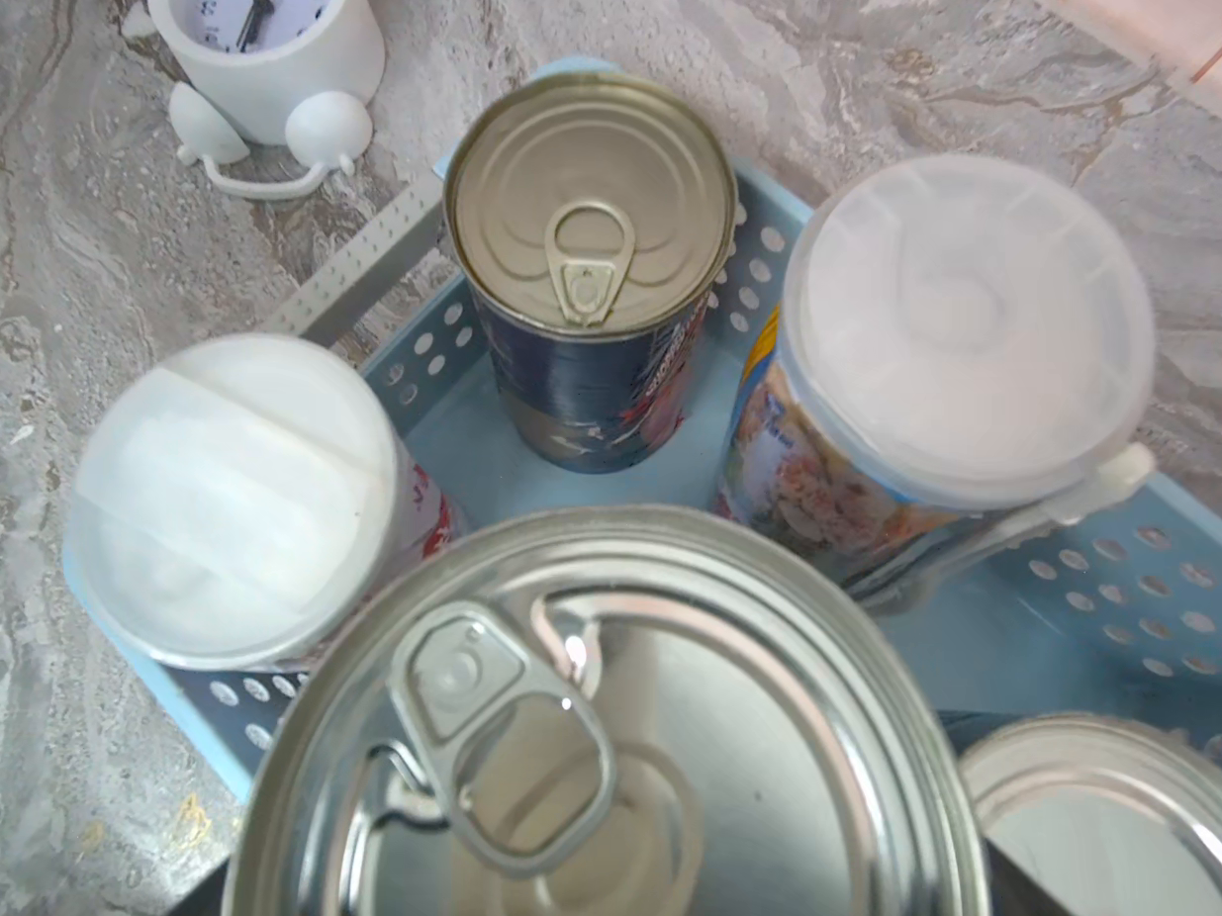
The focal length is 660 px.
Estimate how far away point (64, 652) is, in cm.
24.8
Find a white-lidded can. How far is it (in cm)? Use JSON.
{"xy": [257, 503], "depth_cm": 13.9}
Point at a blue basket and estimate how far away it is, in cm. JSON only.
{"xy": [1142, 618], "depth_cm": 21.5}
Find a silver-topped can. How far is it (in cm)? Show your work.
Position in the image: (588, 181)
Edge pixels: (477, 306), (734, 224)
Size in the image = sqrt((734 - 477)^2 + (306 - 224)^2) = 270 px
Actual size: about 6.9 cm
Depth = focal length * actual size / size in the image = 660 * 6.9 / 270 = 16.9 cm
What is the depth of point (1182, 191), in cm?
30.6
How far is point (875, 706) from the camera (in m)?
0.07
